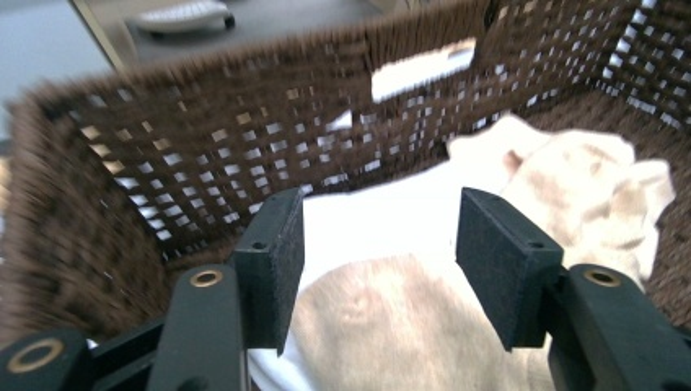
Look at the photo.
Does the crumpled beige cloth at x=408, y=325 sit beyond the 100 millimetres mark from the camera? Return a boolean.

True

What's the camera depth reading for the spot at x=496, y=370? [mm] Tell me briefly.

Close to 136 millimetres.

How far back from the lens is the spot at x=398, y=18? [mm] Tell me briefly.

182 millimetres from the camera.

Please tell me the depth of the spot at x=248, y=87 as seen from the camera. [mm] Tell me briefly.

It's about 171 millimetres away.

